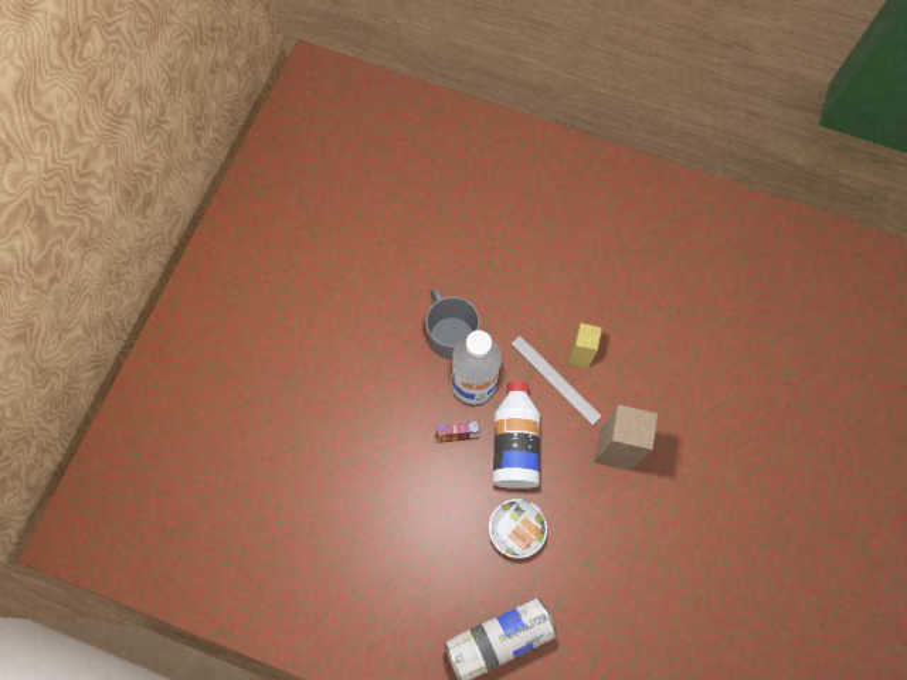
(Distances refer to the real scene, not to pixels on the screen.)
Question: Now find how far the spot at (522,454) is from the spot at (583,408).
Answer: about 13.1 centimetres

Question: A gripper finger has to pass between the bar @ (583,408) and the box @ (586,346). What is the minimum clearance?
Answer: about 2.2 centimetres

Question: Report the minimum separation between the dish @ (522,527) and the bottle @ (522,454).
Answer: about 1.8 centimetres

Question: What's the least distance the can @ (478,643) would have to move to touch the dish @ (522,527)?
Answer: about 5.2 centimetres

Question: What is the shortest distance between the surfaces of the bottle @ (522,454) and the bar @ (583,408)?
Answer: about 3.7 centimetres

